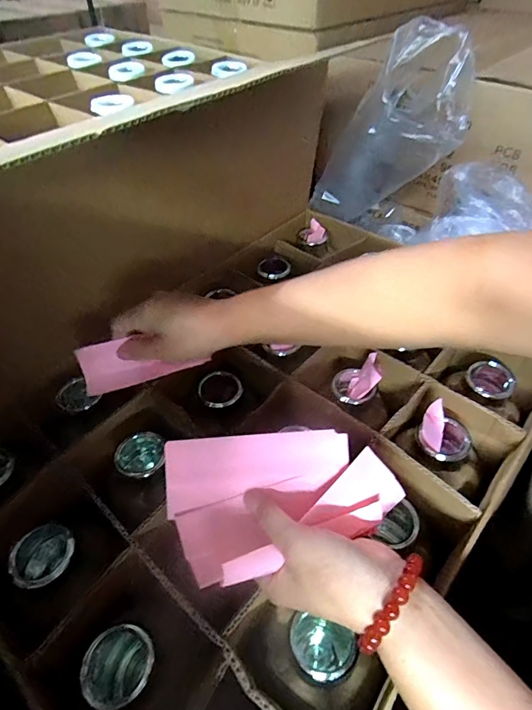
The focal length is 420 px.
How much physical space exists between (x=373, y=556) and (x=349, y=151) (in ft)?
1.881

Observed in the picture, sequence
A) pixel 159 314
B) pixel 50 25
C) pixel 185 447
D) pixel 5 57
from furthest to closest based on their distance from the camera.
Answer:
pixel 50 25, pixel 5 57, pixel 159 314, pixel 185 447

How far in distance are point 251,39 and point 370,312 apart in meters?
0.856

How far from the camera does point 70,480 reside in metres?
0.402

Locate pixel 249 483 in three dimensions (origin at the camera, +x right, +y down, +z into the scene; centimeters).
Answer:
(-1.2, 9.8, 32.1)

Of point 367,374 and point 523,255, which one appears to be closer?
point 523,255

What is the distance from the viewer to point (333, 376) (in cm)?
53.1

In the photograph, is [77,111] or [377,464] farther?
[77,111]

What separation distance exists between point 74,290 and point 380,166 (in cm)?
46.9

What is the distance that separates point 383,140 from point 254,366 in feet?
1.223

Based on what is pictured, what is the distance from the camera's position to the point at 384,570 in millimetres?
266

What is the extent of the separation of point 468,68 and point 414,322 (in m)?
0.473

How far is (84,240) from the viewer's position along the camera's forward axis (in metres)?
0.461

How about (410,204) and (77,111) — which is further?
(410,204)

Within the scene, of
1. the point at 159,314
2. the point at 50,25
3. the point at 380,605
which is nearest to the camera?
the point at 380,605

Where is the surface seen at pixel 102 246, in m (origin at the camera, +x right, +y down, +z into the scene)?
(-0.183, -0.121, 0.473)

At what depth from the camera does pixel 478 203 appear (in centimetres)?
65.6

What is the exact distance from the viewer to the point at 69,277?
0.471 metres

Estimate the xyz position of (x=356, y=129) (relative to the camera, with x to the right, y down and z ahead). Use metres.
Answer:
(0.129, -0.322, 0.606)

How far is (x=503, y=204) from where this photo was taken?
638 millimetres

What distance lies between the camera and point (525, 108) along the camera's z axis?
1.924 ft

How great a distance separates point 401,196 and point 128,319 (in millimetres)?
603

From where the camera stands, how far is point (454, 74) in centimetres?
57.4
